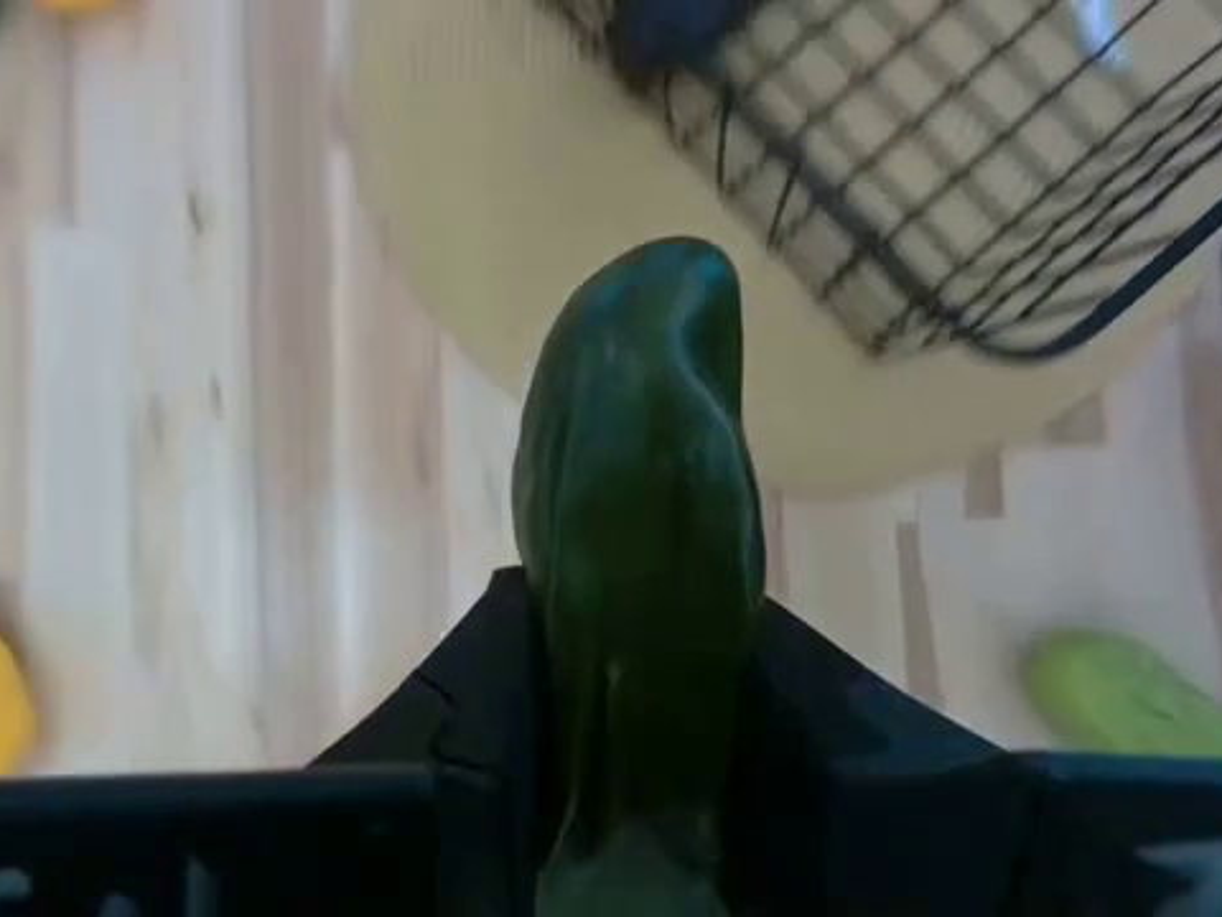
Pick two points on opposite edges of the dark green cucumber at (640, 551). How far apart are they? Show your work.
Actual size ~ 5.7 cm
Endpoints: (612, 261), (665, 806)
Apparent size = sqrt((665 - 612)**2 + (806 - 261)**2) = 548 px
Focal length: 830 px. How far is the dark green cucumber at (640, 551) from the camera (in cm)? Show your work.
Distance from the camera = focal length * actual size / apparent size = 830 * 5.7 / 548 = 8.6 cm
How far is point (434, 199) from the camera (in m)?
0.344
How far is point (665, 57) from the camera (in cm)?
32.6
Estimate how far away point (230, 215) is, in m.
0.349
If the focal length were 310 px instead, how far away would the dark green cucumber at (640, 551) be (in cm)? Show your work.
Distance from the camera = focal length * actual size / apparent size = 310 * 5.7 / 548 = 3.2 cm
